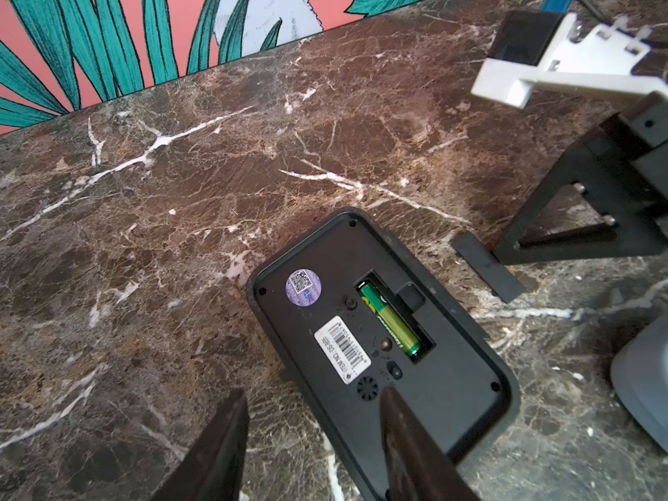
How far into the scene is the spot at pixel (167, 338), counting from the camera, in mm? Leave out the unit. 202
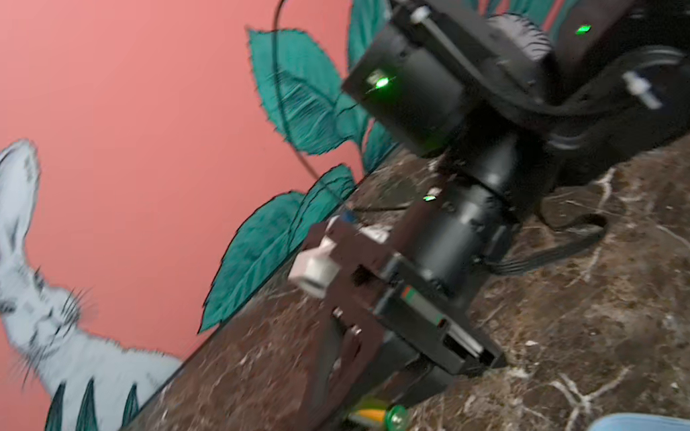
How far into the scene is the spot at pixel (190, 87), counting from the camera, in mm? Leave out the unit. 532
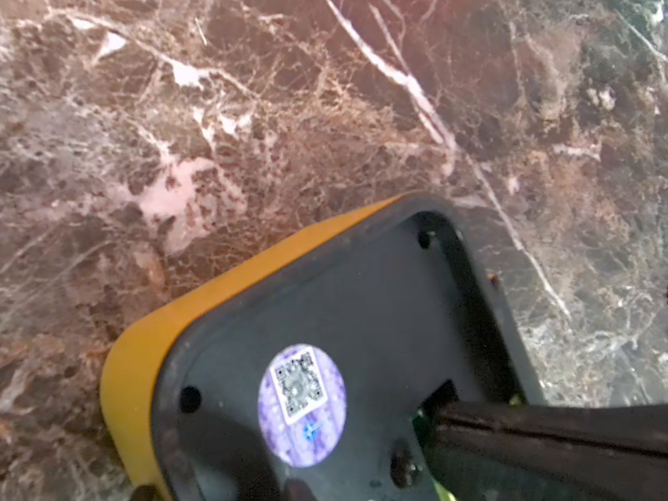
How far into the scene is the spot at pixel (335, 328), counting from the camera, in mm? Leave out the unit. 113
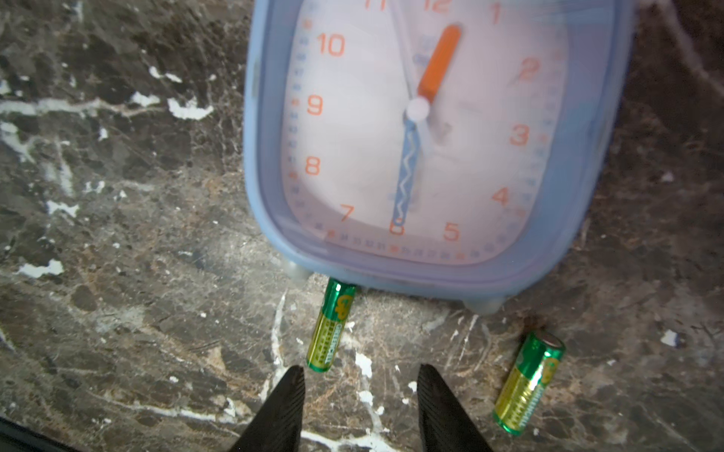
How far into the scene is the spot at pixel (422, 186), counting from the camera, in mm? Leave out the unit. 74
